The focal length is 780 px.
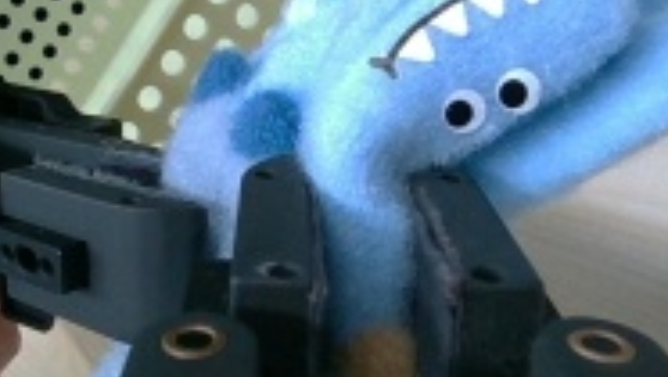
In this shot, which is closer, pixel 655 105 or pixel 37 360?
pixel 655 105

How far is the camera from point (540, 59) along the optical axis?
8.9cm

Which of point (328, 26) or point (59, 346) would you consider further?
point (59, 346)

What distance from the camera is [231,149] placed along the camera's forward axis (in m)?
0.103

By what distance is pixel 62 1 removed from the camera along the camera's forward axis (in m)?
0.428

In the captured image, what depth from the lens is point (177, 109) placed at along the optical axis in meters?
0.274

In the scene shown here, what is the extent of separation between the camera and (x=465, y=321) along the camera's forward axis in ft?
0.238

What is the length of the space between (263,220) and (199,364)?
0.024 meters

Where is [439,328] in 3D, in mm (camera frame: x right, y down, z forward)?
(10, 14, 77)

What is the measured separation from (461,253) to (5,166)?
132 mm

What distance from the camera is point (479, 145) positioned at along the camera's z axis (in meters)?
0.096

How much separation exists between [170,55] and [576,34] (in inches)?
7.79

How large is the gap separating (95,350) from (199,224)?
0.845 feet

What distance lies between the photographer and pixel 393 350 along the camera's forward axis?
8.9cm

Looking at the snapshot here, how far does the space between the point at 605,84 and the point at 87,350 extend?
1.029ft

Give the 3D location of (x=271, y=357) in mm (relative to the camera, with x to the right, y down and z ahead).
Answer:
(-6, 16, 73)

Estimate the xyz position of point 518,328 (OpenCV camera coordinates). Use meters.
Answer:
(0.017, 0.013, 0.073)

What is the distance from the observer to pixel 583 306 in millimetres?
216

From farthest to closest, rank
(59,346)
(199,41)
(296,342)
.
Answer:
(59,346) → (199,41) → (296,342)

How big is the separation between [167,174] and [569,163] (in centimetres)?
6.4

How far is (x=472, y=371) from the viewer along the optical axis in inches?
2.94

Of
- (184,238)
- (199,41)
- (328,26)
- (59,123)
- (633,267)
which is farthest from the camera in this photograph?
(199,41)

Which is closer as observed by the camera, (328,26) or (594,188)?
(328,26)
